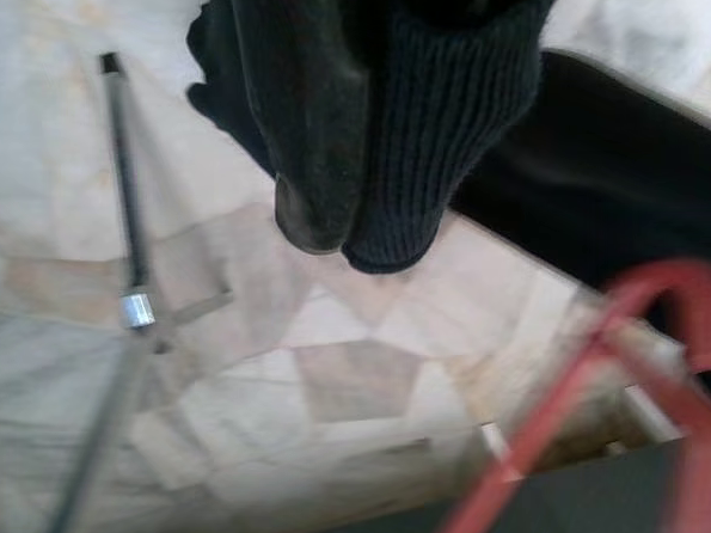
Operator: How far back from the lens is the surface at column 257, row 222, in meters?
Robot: 0.794 meters
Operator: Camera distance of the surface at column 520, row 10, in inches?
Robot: 2.7 inches
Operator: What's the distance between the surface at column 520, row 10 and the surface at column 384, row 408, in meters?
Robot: 1.082 meters
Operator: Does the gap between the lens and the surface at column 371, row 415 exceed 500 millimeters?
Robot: yes
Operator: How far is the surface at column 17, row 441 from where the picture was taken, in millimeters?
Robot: 922 millimeters
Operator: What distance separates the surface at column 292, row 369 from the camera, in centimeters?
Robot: 97.2 centimeters
